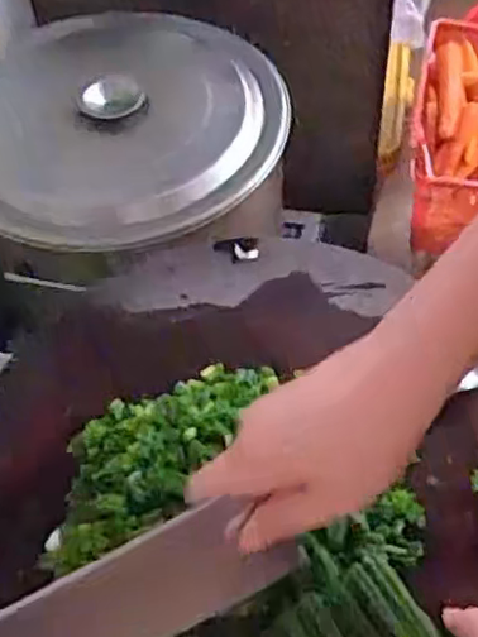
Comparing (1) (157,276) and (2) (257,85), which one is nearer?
(1) (157,276)

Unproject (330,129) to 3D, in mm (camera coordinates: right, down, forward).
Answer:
(145, -301, 1286)

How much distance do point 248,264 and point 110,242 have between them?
0.21 metres

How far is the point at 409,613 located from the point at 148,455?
162 mm

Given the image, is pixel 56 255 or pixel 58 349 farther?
pixel 56 255

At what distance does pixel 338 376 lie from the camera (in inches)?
15.25

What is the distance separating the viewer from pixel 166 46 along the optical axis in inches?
35.09

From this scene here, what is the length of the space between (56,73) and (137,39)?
9.8 centimetres

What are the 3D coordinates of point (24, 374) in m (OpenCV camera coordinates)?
(-0.135, 0.033, 0.551)

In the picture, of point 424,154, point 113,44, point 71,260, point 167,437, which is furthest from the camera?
point 424,154

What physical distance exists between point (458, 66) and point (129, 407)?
940 mm

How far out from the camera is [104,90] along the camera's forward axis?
0.83 meters

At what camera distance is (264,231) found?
1.19m

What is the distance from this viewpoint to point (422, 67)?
1.23 meters

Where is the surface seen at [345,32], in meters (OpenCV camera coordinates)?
(0.152, -0.408, 1.133)

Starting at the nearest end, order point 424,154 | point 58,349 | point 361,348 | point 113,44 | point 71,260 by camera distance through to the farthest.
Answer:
point 361,348 → point 58,349 → point 71,260 → point 113,44 → point 424,154

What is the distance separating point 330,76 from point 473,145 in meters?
0.24

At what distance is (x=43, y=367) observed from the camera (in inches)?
21.76

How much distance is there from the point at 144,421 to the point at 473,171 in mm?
803

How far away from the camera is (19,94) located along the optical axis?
0.82 m

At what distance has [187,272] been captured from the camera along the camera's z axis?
0.58 meters

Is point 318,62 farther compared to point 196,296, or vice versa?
point 318,62

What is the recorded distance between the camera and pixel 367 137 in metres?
1.32
